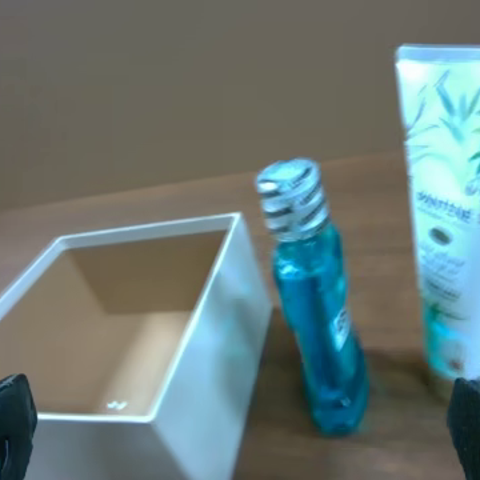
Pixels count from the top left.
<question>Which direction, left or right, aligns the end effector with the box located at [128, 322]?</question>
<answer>Confirmed: left.</answer>
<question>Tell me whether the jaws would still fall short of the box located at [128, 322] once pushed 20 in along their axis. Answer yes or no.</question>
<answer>no</answer>
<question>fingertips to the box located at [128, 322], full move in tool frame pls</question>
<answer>The gripper should go 5.1 in left, 7.4 in down and 11.5 in forward.</answer>
